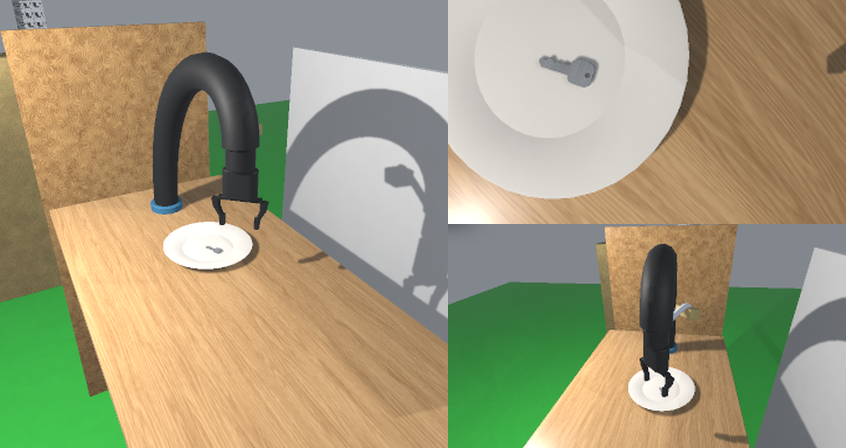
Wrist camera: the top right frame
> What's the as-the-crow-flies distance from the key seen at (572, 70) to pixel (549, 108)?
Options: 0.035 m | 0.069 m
0.035 m
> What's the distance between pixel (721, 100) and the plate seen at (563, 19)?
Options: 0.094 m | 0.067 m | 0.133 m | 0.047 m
0.133 m
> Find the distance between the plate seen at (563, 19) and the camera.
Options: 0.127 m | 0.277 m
0.277 m
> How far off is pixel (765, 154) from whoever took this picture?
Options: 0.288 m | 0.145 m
0.288 m
